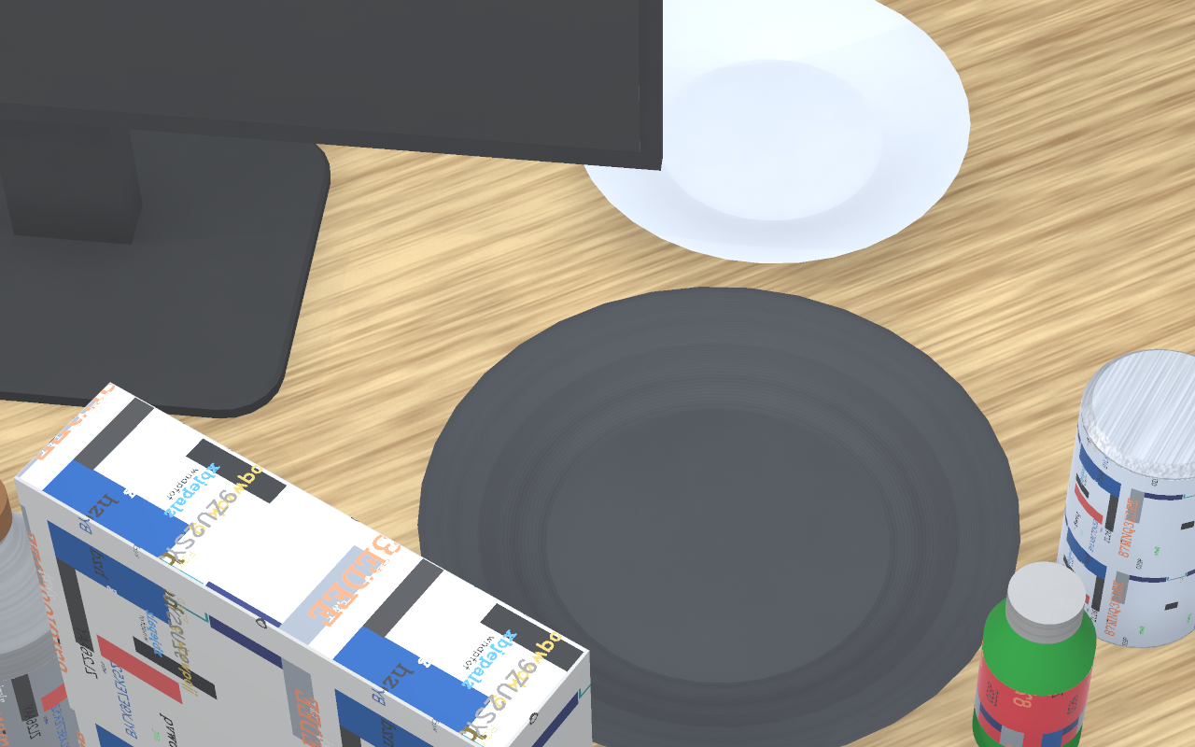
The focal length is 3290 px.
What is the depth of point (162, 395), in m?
1.45
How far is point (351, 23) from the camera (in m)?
1.37
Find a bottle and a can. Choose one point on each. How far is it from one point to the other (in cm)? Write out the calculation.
Bottle: pixel (1035, 662), depth ≈ 127.8 cm
Can: pixel (1135, 499), depth ≈ 129.1 cm
Offset in the image plane ≈ 7.5 cm
Depth offset = 129.1 − 127.8 = 1.3 cm
Straight-line distance = √(offset in the image plane² + depth offset²) = √(7.5² + 1.3²) = 7.6 cm
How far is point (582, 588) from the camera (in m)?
1.39
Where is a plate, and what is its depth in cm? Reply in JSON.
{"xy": [794, 130], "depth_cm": 155.8}
